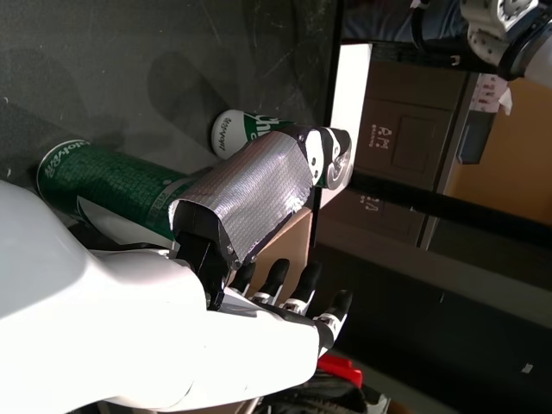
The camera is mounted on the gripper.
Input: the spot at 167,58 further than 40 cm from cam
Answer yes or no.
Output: no
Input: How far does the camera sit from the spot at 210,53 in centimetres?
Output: 30.2 cm
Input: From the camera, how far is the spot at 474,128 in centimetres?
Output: 175.0 cm
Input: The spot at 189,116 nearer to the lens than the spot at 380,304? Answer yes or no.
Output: yes
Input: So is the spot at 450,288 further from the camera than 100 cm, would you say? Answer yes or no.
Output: yes
